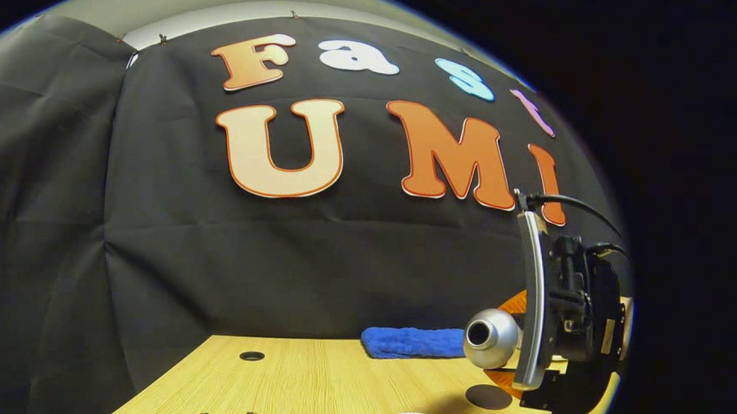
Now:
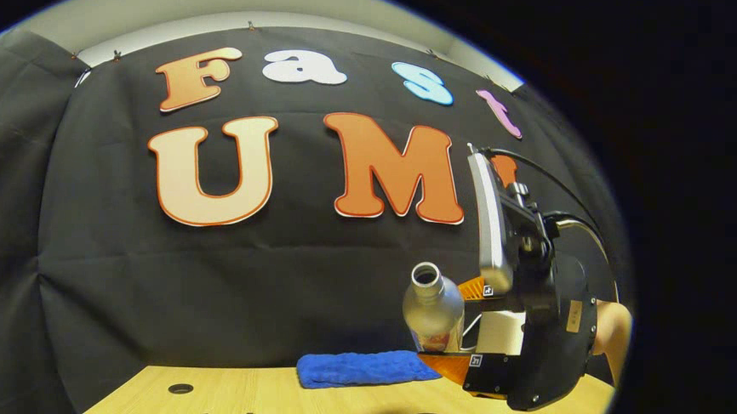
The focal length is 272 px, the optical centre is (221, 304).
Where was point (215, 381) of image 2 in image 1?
[284, 349]
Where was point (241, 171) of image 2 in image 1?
[312, 148]
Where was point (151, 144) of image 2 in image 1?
[219, 120]
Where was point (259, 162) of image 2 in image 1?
[330, 141]
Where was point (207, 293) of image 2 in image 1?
[279, 263]
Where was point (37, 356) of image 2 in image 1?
[100, 325]
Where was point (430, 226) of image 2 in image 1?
[486, 210]
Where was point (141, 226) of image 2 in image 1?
[212, 197]
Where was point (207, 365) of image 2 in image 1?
[272, 334]
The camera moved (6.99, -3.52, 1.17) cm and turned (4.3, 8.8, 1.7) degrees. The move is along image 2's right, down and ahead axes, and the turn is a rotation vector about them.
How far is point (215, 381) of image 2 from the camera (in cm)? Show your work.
In image 1: (284, 349)
Lens distortion: too large to triangulate
Depth by eye ~ 59.4 cm
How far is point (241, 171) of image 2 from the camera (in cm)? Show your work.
In image 1: (312, 148)
Lens distortion: too large to triangulate
Depth by eye ~ 54.8 cm
